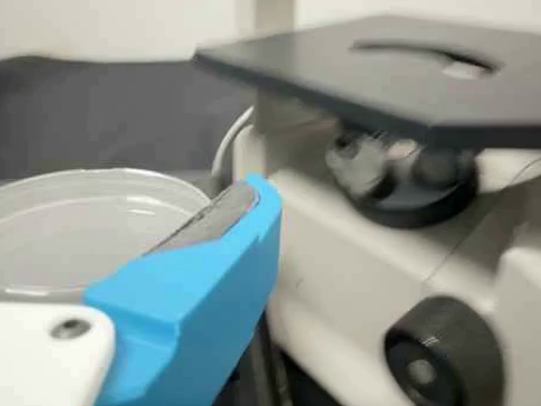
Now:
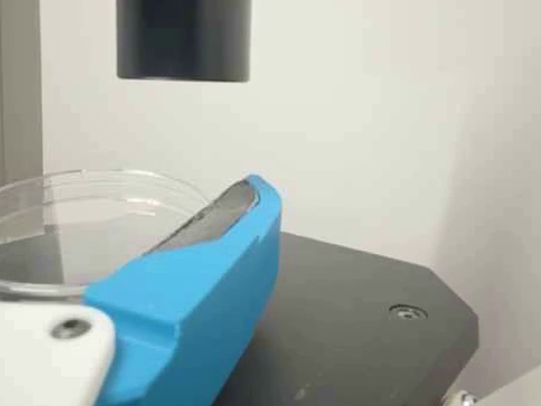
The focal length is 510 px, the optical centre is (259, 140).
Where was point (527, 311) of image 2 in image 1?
out of view
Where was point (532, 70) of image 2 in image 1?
out of view
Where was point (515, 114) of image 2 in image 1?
out of view
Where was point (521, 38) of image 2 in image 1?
out of view
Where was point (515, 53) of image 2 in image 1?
out of view
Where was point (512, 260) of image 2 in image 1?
out of view
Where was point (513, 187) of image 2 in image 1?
out of view
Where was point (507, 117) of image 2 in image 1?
out of view
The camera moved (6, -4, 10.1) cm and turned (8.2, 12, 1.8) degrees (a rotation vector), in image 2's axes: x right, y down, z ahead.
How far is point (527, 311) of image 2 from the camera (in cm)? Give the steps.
Same point in image 1: out of view, so can't triangulate
Depth ~ 34.4 cm
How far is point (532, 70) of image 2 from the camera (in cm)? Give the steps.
Same point in image 1: out of view, so can't triangulate
Depth ~ 32.9 cm
